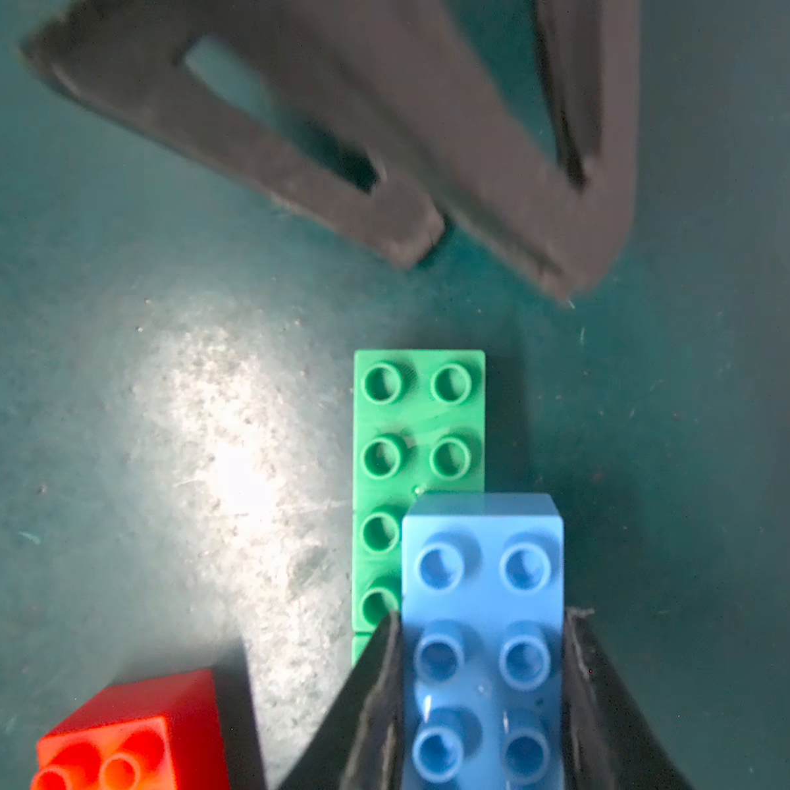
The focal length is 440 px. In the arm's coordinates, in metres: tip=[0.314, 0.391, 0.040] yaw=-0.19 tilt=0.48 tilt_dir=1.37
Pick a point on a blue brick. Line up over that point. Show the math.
Blue brick: pixel (484, 552)
Going straight down, the gripper lands at: (485, 647)
Gap right in the picture ≈ -0.001 m
Gap up in the picture ≈ 0.023 m
Picture right, in the arm's axes = (cos(yaw), sin(yaw)) = (cos(-0.19), sin(-0.19)) = (0.982, -0.189)
Picture up, in the arm's axes = (-sin(yaw), cos(yaw)) = (0.189, 0.982)
Move = gap right × picture right + gap up × picture up = -0.001 × (0.982, -0.189) + 0.023 × (0.189, 0.982) = (0.003, 0.023) m
New position = tip + move = (0.314, 0.391) + (0.003, 0.023) = (0.317, 0.414) m
Distance to move = √(0.003² + 0.023²) = 0.023 m
Lined up to begin with (within 0.02 m)? 0.023 ≥ 0.02, so no
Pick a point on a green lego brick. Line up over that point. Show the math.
Green lego brick: pixel (418, 390)
Going straight down, the gripper lands at: (485, 647)
Gap right in the picture ≈ -0.016 m
Gap up in the picture ≈ 0.051 m
Picture right, in the arm's axes = (cos(yaw), sin(yaw)) = (cos(-0.19), sin(-0.19)) = (0.982, -0.189)
Picture up, in the arm's axes = (-sin(yaw), cos(yaw)) = (0.189, 0.982)
Move = gap right × picture right + gap up × picture up = -0.016 × (0.982, -0.189) + 0.051 × (0.189, 0.982) = (-0.006, 0.053) m
New position = tip + move = (0.314, 0.391) + (-0.006, 0.053) = (0.308, 0.444) m
Distance to move = √((-0.006)² + 0.053²) = 0.053 m
Lined up to begin with (within 0.02 m)? 0.053 ≥ 0.02, so no
